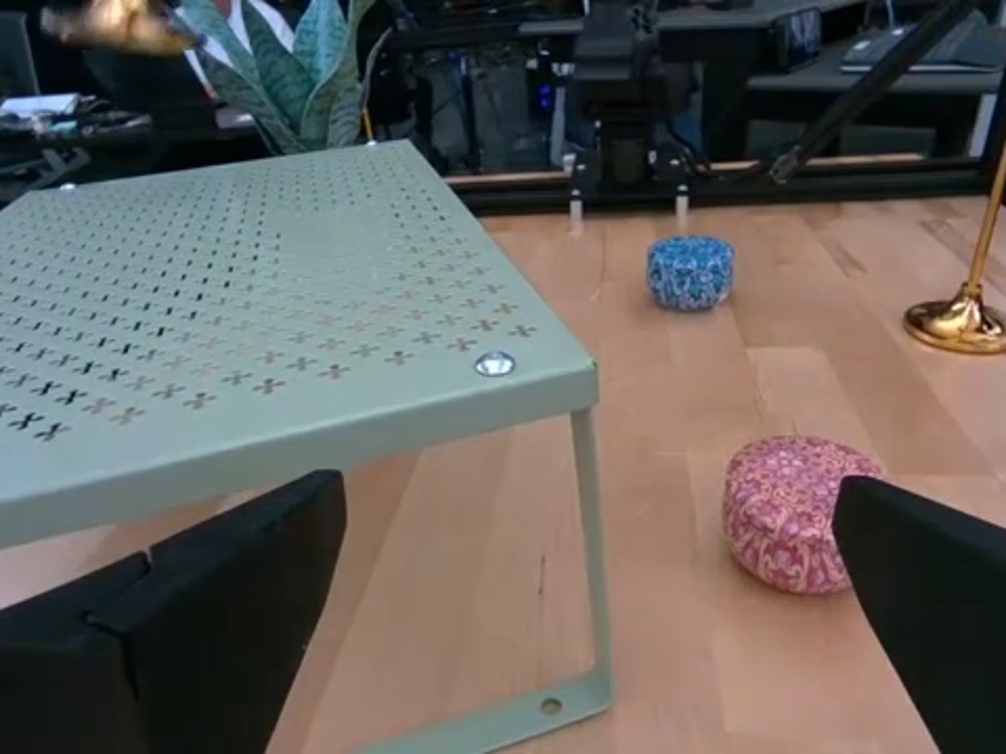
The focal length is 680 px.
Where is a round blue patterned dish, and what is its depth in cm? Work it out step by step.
Position in the image: (688, 258)
Opposite edges: (648, 274), (732, 274)
Size in pixels = 732 - 648 = 84 px
Real size: about 6.0 cm
Depth = focal length * real size / size in pixels = 680 * 6.0 / 84 = 48.6 cm
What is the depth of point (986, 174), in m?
0.702
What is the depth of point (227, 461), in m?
0.146
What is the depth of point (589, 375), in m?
0.163
